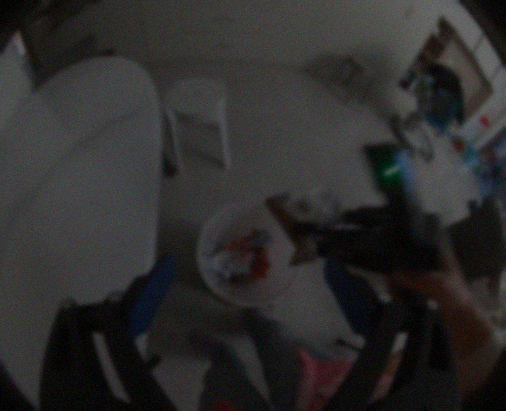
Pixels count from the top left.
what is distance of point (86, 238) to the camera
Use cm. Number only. 20.0
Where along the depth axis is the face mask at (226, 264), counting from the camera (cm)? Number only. 55.6
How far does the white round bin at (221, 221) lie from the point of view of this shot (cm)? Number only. 51.6
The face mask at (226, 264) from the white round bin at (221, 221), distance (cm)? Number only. 13.7
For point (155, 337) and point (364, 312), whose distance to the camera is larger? point (155, 337)
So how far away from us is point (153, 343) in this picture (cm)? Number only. 73.1
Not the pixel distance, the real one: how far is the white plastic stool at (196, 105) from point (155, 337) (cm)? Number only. 112.9
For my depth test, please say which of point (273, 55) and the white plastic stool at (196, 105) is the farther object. point (273, 55)
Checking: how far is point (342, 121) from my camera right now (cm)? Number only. 139.9
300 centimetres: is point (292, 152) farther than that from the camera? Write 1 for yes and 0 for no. 0
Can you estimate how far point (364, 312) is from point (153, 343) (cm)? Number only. 108.6
